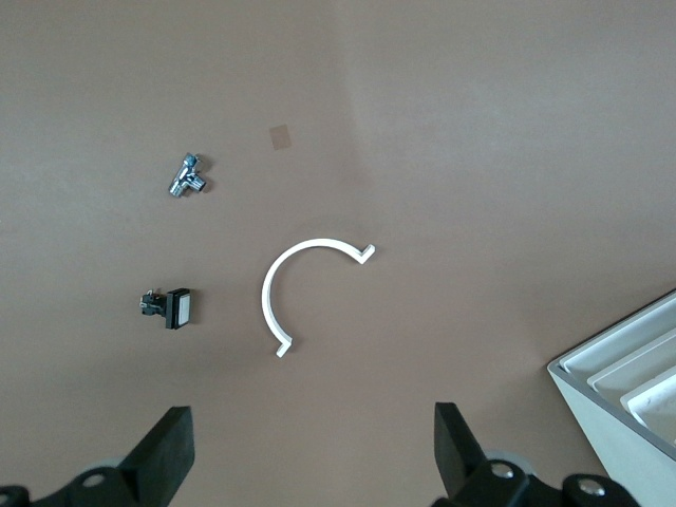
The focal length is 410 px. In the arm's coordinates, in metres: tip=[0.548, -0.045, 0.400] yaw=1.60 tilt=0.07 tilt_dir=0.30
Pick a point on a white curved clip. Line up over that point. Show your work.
White curved clip: pixel (330, 243)
Going straight down, the gripper lands at: (328, 259)
Gap right in the image ≈ 0.003 m
Gap up in the image ≈ 0.022 m
Image right, in the arm's axes = (cos(yaw), sin(yaw)) = (cos(1.60), sin(1.60)) = (-0.029, 1.000)
Image up, in the arm's axes = (-sin(yaw), cos(yaw)) = (-1.000, -0.029)
Move = gap right × image right + gap up × image up = 0.003 × (-0.029, 1.000) + 0.022 × (-1.000, -0.029) = (-0.022, 0.002) m
Goal = tip + move = (0.548, -0.045) + (-0.022, 0.002) = (0.526, -0.043) m
Length of the move = √((-0.022)² + 0.002²) = 0.022 m
Lined up before moving (within 0.02 m)? 0.022 ≥ 0.02, so no
